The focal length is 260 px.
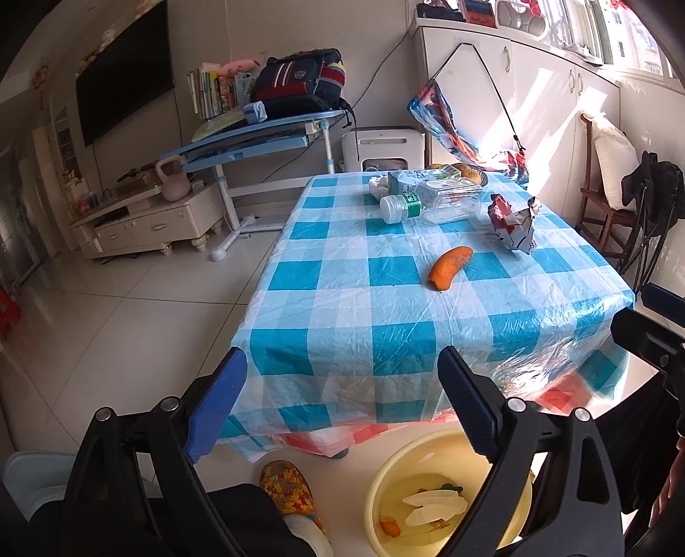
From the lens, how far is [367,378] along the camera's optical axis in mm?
232

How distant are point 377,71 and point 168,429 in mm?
1421

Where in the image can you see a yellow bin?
(445, 497)

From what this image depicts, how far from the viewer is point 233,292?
1.011 m

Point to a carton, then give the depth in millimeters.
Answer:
[422, 178], 394 millimeters

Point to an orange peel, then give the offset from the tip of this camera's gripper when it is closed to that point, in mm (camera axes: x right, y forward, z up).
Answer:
[451,268], offset (117, 133, 45)

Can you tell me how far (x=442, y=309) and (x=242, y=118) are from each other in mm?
1041

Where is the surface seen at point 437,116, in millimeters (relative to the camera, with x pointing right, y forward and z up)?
(386, 861, 647)

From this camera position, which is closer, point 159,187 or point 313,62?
point 313,62

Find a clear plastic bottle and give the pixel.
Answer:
(433, 204)

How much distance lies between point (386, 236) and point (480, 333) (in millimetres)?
192

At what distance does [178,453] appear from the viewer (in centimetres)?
4.9

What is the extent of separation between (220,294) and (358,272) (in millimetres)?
879

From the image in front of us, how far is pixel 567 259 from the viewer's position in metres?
0.261

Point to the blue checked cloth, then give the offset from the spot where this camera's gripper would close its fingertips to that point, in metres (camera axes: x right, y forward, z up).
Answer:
(385, 334), offset (0.038, 0.087, -0.013)

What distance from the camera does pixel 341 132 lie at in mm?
1085

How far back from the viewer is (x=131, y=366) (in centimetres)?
72.5

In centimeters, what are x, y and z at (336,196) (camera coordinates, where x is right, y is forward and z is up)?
(-0.8, 49.8, 15.9)

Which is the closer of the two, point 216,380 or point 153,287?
point 216,380

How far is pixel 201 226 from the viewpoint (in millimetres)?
1252

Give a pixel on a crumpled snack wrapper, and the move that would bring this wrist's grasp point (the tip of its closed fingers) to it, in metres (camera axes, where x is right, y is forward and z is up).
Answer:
(514, 225), offset (0.216, 0.142, 0.100)

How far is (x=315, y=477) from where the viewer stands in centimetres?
45.2

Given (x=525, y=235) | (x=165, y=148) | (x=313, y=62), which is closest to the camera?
(x=525, y=235)
